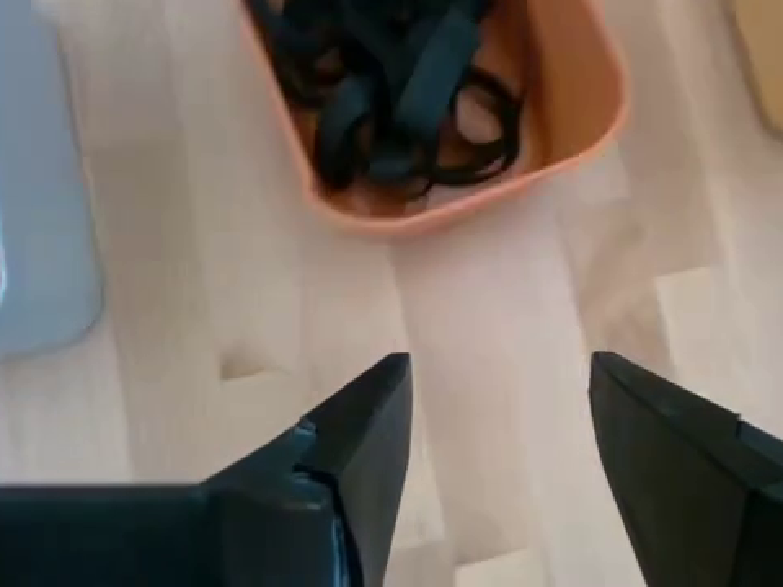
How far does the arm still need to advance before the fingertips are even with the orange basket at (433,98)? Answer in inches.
6.0 in

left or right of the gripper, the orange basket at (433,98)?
Left

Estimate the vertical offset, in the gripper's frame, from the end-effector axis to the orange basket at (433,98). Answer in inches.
Up by 2.1 in

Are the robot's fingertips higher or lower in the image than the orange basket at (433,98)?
Lower

